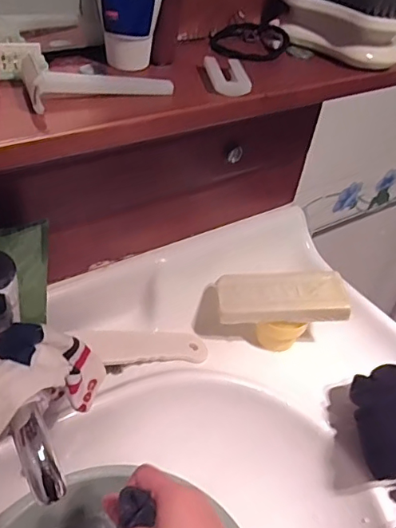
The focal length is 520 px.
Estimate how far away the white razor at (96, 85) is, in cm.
32.4
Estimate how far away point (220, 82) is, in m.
0.369
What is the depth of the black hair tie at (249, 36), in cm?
43.2
